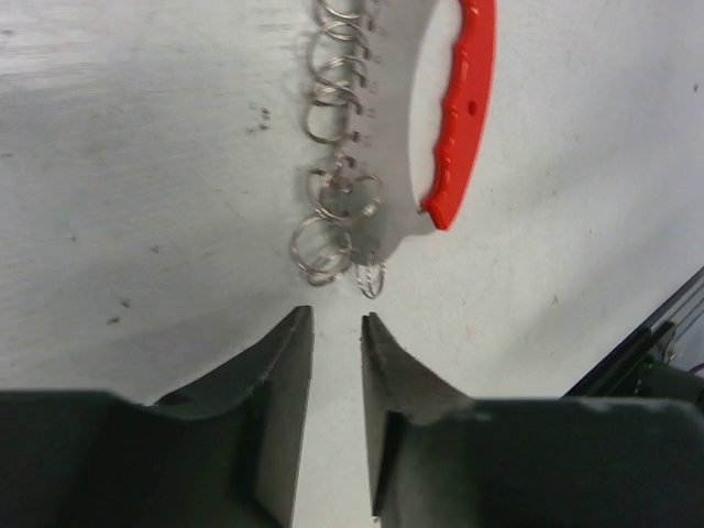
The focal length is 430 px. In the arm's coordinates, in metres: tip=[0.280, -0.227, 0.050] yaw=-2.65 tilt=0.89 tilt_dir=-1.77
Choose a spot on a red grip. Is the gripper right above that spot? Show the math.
Red grip: at (465, 101)
Where the gripper would land: (287, 294)
Gap right in the image ≈ 0.092 m
Gap up in the image ≈ 0.080 m
Image right, in the arm's axes = (cos(yaw), sin(yaw)) = (cos(-2.65), sin(-2.65)) = (-0.882, -0.472)
Image up, in the arm's axes = (-sin(yaw), cos(yaw)) = (0.472, -0.882)
Move = gap right × image right + gap up × image up = 0.092 × (-0.882, -0.472) + 0.080 × (0.472, -0.882) = (-0.043, -0.114) m
Target = tip + move = (0.280, -0.227) + (-0.043, -0.114) = (0.237, -0.341) m
Distance to move = √((-0.043)² + (-0.114)²) = 0.122 m
Lined up (within 0.02 m)? 0.122 ≥ 0.02, so no
